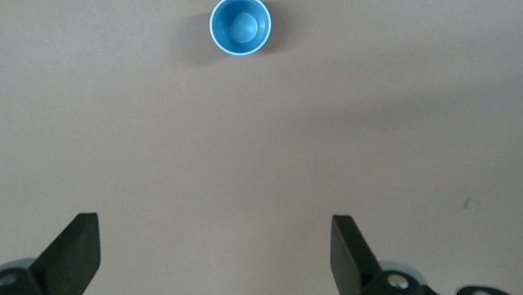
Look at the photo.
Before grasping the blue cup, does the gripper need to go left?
No.

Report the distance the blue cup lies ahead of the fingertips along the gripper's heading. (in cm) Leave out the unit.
42.0

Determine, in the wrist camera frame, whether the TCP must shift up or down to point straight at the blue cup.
up

